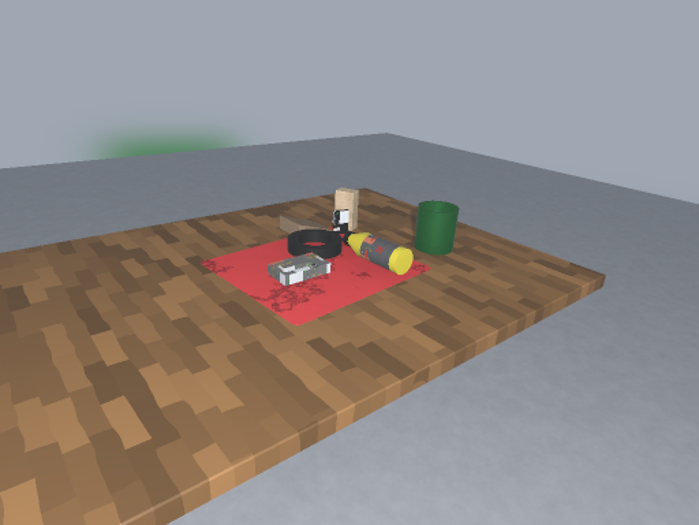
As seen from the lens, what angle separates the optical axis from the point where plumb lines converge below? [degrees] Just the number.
66
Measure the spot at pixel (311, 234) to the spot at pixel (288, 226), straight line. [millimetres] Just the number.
74
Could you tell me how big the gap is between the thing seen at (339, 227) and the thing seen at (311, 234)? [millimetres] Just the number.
38
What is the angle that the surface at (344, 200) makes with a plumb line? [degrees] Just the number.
1
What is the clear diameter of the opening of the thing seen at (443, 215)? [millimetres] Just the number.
75
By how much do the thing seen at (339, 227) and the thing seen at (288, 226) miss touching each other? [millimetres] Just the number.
17
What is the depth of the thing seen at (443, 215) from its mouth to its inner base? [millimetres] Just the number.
89
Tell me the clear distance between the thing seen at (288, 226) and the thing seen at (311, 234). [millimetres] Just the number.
11
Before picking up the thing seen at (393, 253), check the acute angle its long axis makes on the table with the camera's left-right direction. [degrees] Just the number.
47
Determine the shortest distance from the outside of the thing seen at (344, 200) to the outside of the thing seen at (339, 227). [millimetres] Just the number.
12
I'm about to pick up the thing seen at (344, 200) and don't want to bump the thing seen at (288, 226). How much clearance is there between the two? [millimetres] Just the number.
11
